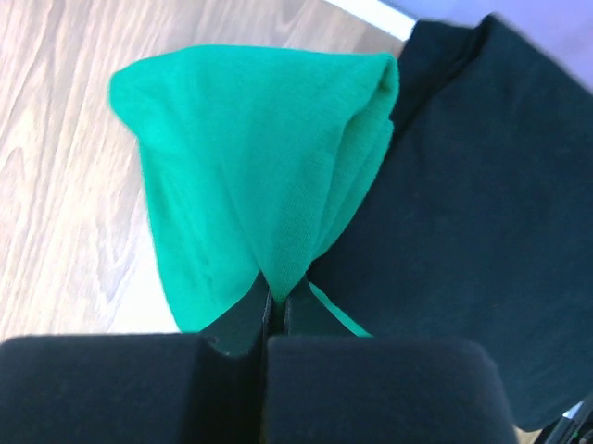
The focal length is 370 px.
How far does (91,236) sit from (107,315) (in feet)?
0.244

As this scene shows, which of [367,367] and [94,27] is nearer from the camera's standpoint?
[367,367]

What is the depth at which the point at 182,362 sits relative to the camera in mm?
35

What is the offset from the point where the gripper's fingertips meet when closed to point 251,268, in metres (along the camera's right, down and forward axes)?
(-0.015, 0.000, 0.013)

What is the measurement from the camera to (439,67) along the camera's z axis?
0.757ft

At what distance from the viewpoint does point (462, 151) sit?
0.240 m

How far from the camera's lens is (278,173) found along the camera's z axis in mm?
142

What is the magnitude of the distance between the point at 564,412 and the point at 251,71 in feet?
1.146

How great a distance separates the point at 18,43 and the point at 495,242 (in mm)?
387

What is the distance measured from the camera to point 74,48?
28.2 cm

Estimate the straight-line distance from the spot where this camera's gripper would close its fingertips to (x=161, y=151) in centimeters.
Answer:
7.9

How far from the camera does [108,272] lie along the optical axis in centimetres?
31.9

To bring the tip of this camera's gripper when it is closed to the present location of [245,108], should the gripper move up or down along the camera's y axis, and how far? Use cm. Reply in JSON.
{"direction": "up", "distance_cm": 6.8}

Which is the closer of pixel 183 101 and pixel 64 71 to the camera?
pixel 183 101

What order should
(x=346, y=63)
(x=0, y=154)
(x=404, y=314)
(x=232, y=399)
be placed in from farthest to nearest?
1. (x=0, y=154)
2. (x=404, y=314)
3. (x=346, y=63)
4. (x=232, y=399)

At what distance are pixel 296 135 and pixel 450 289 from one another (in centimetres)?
18.0

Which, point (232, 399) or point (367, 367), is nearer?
point (367, 367)

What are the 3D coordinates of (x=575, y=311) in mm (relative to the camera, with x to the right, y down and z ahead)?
(199, 63, 258)

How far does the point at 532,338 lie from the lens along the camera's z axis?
265mm

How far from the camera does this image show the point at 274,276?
0.420ft

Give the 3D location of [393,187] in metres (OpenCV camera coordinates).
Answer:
(0.064, -0.025, 0.246)

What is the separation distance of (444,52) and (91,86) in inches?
10.45

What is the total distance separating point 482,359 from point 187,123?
15.3 centimetres

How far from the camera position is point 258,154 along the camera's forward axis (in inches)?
5.85

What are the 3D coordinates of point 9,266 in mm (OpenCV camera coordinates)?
(-251, 37, 312)

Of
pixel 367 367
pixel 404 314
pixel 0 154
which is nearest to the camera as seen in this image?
pixel 367 367

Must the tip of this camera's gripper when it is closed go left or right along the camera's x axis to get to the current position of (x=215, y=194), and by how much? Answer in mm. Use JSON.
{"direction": "left", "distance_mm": 31}
